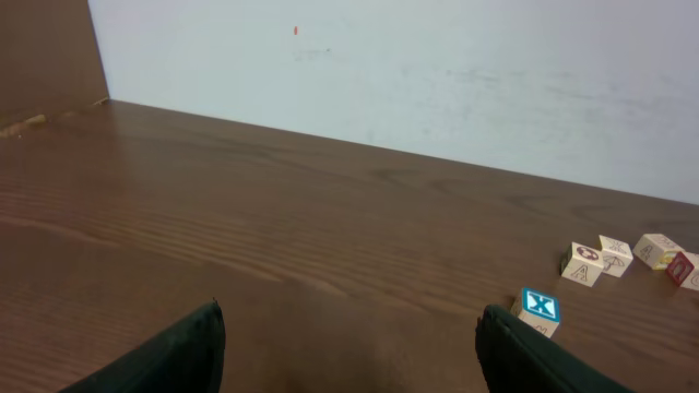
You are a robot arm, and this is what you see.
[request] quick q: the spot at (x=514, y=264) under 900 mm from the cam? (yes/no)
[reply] Yes
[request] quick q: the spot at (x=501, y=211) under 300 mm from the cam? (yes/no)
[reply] No
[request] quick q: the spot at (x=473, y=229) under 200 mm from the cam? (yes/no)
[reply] No
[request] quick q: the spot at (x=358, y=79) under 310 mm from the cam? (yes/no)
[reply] No
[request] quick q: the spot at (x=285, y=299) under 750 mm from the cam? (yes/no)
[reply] Yes
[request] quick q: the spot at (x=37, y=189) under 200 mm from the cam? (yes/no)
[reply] No
